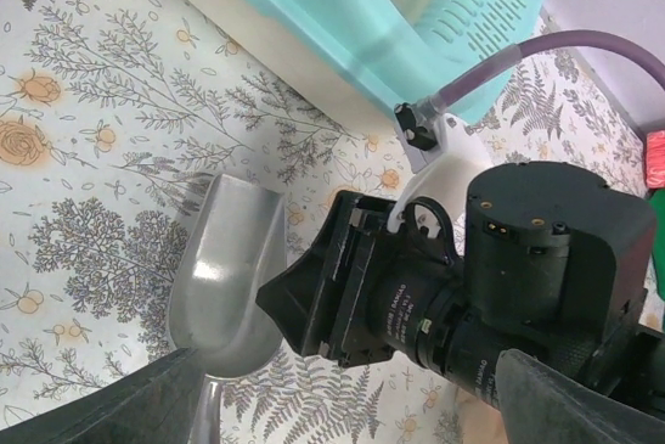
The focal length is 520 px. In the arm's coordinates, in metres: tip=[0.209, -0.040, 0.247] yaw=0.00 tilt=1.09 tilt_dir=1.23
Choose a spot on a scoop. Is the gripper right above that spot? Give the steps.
Scoop: at (220, 327)
Where the gripper would land: (161, 357)
Error right in the picture ≈ 0.038 m
Error up in the picture ≈ 0.021 m
Picture right, in the arm's axes = (cos(yaw), sin(yaw)) = (cos(0.00), sin(0.00)) = (1.000, 0.000)
Picture up, in the arm's axes = (-sin(yaw), cos(yaw)) = (0.000, 1.000)
Move = error right · picture right + error up · picture up = 0.038 · (1.000, 0.000) + 0.021 · (0.000, 1.000) = (0.038, 0.021) m
New position = tip + move = (0.209, -0.040) + (0.038, 0.021) = (0.247, -0.019) m
Length of the move = √(0.038² + 0.021²) = 0.043 m
Lined up (within 0.02 m)? 0.043 ≥ 0.02, so no
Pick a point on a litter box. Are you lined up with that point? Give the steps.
Litter box: at (367, 51)
Where the gripper would land: (161, 357)
Error right in the picture ≈ 0.097 m
Error up in the picture ≈ 0.197 m
Picture right, in the arm's axes = (cos(yaw), sin(yaw)) = (cos(0.00), sin(0.00)) = (1.000, 0.000)
Picture up, in the arm's axes = (-sin(yaw), cos(yaw)) = (0.000, 1.000)
Move = error right · picture right + error up · picture up = 0.097 · (1.000, 0.000) + 0.197 · (0.000, 1.000) = (0.097, 0.197) m
New position = tip + move = (0.209, -0.040) + (0.097, 0.197) = (0.306, 0.157) m
Length of the move = √(0.097² + 0.197²) = 0.220 m
Lined up (within 0.02 m)? 0.220 ≥ 0.02, so no
